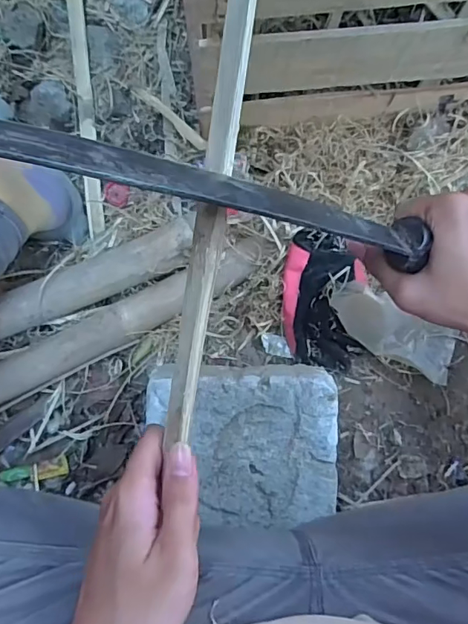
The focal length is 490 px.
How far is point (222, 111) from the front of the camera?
0.284m

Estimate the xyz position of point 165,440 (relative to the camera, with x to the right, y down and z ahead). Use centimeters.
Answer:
(-4.2, 7.8, 30.3)

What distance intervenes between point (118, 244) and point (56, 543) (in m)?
0.366

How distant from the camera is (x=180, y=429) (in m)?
0.296

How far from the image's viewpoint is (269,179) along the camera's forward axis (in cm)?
58.9

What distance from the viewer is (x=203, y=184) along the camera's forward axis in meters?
0.255

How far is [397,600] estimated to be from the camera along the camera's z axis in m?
0.337

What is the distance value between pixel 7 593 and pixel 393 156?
1.808 ft

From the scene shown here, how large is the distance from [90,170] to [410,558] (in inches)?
12.93

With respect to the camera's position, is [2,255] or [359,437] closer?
[2,255]

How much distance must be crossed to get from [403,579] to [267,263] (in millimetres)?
343

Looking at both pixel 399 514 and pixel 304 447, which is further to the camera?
pixel 304 447

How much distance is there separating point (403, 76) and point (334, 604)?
1.565 feet

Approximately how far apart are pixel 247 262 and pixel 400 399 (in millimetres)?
255

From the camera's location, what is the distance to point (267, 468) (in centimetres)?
50.3

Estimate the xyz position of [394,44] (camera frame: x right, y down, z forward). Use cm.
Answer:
(14.5, -24.1, 43.9)

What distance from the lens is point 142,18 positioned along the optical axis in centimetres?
63.0

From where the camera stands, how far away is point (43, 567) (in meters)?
0.317

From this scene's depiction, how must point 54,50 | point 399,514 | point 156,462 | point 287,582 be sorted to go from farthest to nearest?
point 54,50, point 399,514, point 287,582, point 156,462

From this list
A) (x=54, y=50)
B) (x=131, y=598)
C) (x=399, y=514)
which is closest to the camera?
(x=131, y=598)

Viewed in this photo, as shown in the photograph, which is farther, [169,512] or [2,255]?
[2,255]

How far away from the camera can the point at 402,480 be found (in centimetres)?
60.4

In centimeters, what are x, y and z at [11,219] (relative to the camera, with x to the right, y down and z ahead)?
(-23.4, -9.8, 51.0)
